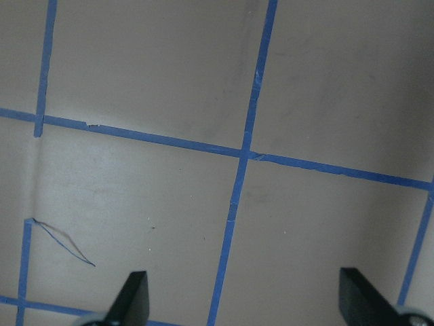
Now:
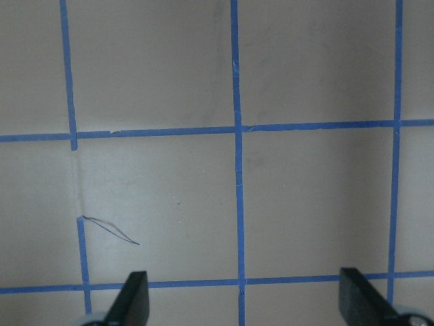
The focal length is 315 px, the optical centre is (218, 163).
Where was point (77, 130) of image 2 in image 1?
[46, 113]
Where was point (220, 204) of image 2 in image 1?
[202, 239]
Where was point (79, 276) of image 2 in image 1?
[14, 289]
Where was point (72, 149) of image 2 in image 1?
[35, 134]
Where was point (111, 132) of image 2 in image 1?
[88, 124]
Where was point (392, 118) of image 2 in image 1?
[430, 180]
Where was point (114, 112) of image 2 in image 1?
[97, 100]
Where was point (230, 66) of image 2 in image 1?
[252, 75]
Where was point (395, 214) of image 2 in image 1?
[405, 292]
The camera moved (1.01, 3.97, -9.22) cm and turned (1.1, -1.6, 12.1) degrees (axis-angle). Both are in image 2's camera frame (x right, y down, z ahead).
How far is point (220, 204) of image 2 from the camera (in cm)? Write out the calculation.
In image 1: (202, 239)
Lens distortion: small
Corrected for the turn = (202, 239) rotated by (-1.1, 1.6, -12.1) degrees = (228, 246)
Shift in y = 246 − 204 = 42 px
Pixels from centre = 246 − 163 = 83 px
Depth = (focal length × move down − pixels from centre × move ahead) ÷ shift = (315 × 3.97 − 83 × (-9.22)) ÷ 42 = (1250.55 − (-765.26)) ÷ 42 = 2015.81 ÷ 42 = 48.0 cm
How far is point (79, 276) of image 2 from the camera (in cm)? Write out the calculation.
In image 1: (14, 289)
Lens distortion: small
Corrected for the turn = (14, 289) rotated by (-1.1, 1.6, -12.1) degrees = (56, 333)
Shift in y = 333 − 276 = 57 px
Pixels from centre = 333 − 163 = 170 px
Depth = (focal length × move down − pixels from centre × move ahead) ÷ shift = (315 × 3.97 − 170 × (-9.22)) ÷ 57 = (1250.55 − (-1567.4)) ÷ 57 = 2817.95 ÷ 57 = 49.4 cm
